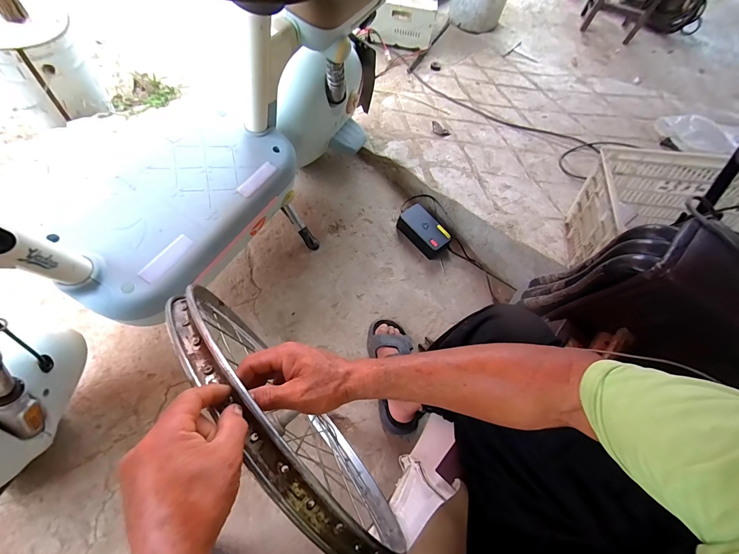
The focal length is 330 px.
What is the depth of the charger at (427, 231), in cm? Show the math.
Endpoints: (403, 210), (443, 251)
Actual span ≈ 18.0 cm
Apparent span = √((443 - 403)² + (251 - 210)²) = 57 px
Distance = focal length × actual span / apparent span = 330 × 18.0 / 57 = 104.2 cm
